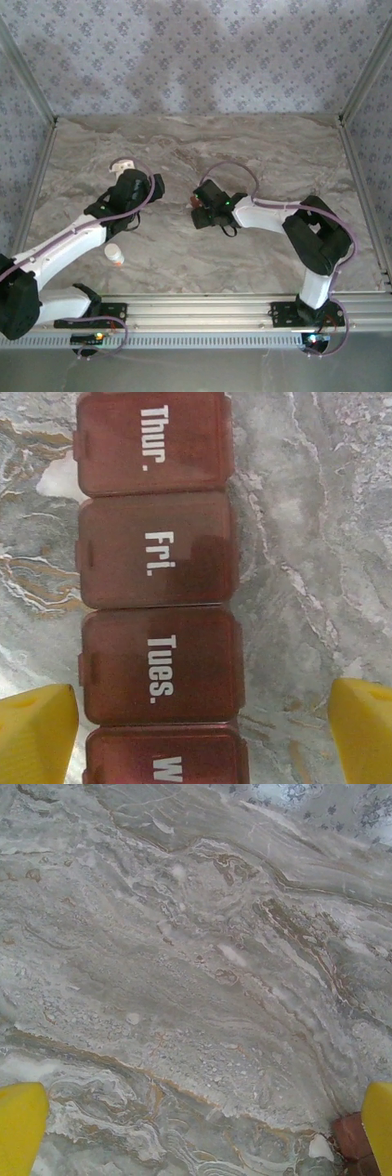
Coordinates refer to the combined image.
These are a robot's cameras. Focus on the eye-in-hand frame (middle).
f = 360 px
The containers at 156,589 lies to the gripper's left.
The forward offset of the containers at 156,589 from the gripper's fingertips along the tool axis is 0.9 centimetres.
